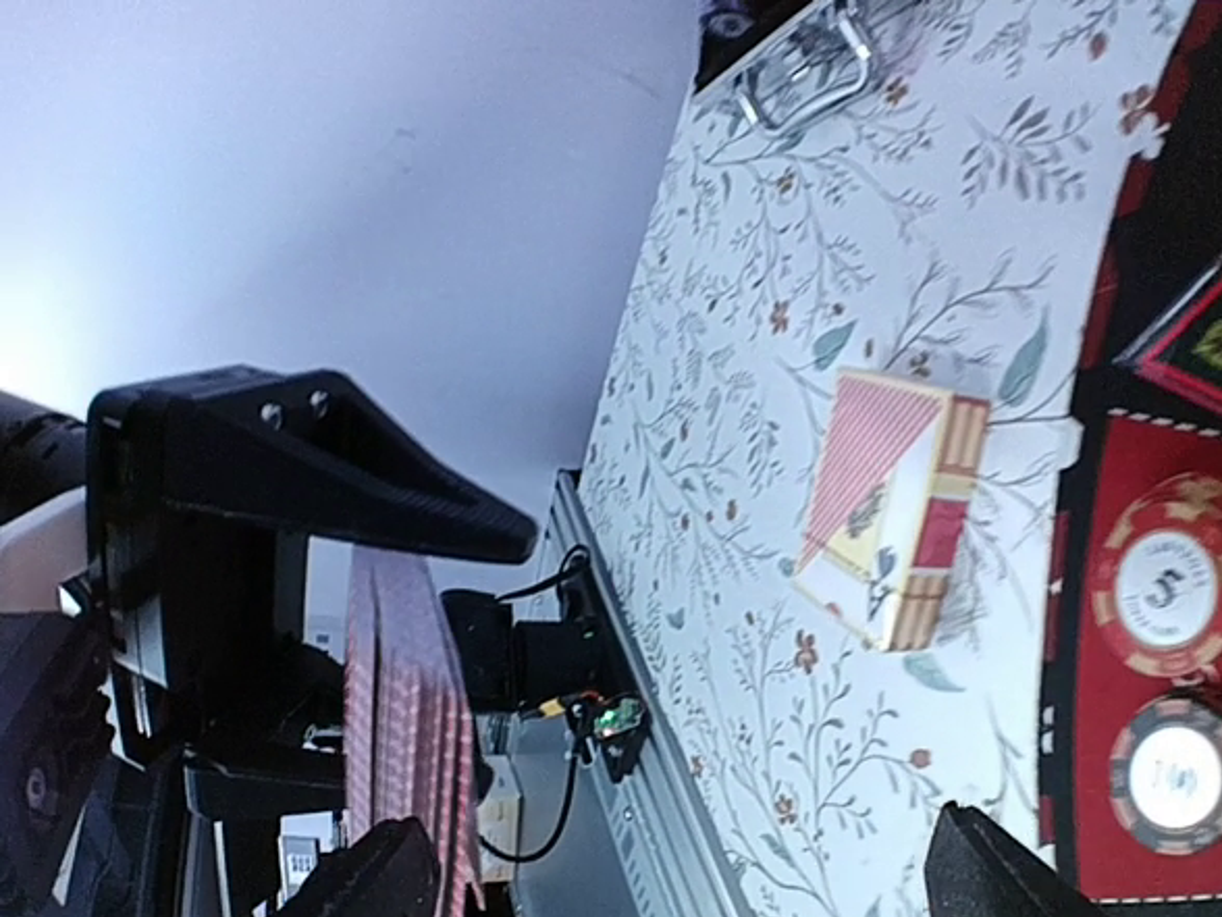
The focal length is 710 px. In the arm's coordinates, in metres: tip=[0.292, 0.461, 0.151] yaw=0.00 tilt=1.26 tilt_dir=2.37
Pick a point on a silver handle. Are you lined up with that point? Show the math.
Silver handle: pixel (838, 94)
Where the gripper would land, going straight down: (1139, 751)
Gap right in the image ≈ -0.074 m
Gap up in the image ≈ 0.282 m
Image right, in the arm's axes = (cos(yaw), sin(yaw)) = (cos(0.00), sin(0.00)) = (1.000, 0.000)
Image up, in the arm's axes = (-sin(yaw), cos(yaw)) = (0.000, 1.000)
Move = gap right × image right + gap up × image up = -0.074 × (1.000, 0.000) + 0.282 × (0.000, 1.000) = (-0.074, 0.282) m
Target = tip + move = (0.292, 0.461) + (-0.074, 0.282) = (0.218, 0.743) m
Distance to move = √((-0.074)² + 0.282²) = 0.292 m
Lined up (within 0.02 m)? 0.292 ≥ 0.02, so no
